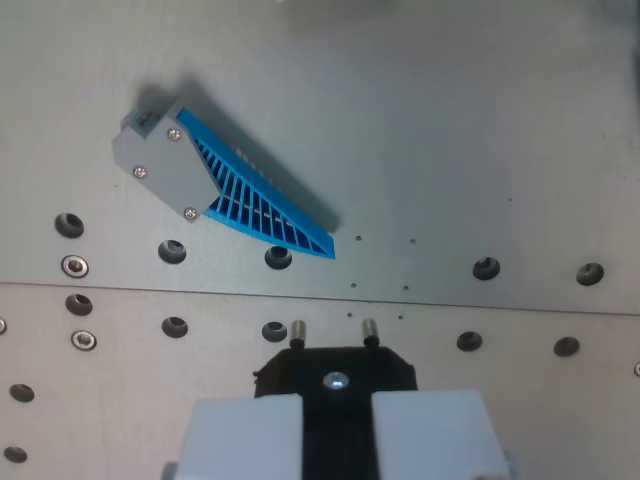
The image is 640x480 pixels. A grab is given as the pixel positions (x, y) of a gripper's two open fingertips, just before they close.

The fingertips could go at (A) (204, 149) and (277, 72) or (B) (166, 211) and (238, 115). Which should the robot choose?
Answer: B

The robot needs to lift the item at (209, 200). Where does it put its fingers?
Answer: [[197, 222], [265, 154]]

